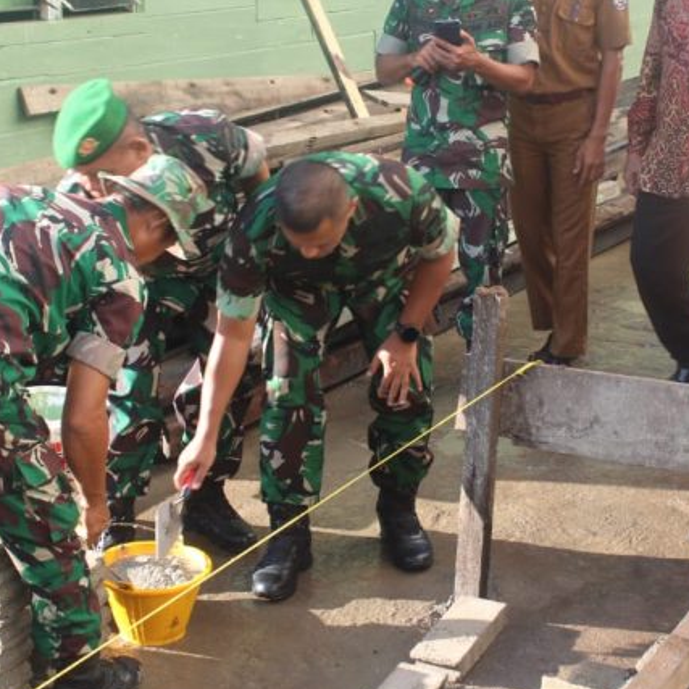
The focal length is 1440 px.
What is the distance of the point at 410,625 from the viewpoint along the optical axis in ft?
15.0

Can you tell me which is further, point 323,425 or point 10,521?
point 323,425

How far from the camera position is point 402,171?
443cm

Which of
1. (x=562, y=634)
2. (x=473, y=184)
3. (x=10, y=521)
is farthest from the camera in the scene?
(x=473, y=184)

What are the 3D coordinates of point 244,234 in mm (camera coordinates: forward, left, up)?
(4269, 296, 325)

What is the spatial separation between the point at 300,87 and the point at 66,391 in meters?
4.18

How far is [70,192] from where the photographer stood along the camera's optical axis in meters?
4.03

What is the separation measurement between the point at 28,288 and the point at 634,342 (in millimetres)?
4331

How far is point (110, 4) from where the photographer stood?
6644 millimetres

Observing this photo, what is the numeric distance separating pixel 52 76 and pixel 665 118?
8.75 feet

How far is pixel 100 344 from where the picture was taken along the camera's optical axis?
12.1 ft

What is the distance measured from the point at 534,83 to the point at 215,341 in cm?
273

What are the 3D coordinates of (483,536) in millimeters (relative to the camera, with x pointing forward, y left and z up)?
(4528, -437, -605)

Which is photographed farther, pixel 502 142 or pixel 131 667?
pixel 502 142

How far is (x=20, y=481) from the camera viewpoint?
3.73m

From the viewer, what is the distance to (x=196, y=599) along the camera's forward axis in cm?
472

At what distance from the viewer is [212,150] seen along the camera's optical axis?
4707 mm

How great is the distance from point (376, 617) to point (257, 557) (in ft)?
1.92

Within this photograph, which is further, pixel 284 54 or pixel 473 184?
pixel 284 54

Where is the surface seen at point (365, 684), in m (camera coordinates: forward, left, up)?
(4.24, -0.06, -1.00)

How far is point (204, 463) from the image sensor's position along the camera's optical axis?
4.24 metres

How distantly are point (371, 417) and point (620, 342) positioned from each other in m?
1.67

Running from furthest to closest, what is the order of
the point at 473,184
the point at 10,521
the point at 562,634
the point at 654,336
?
the point at 654,336, the point at 473,184, the point at 562,634, the point at 10,521
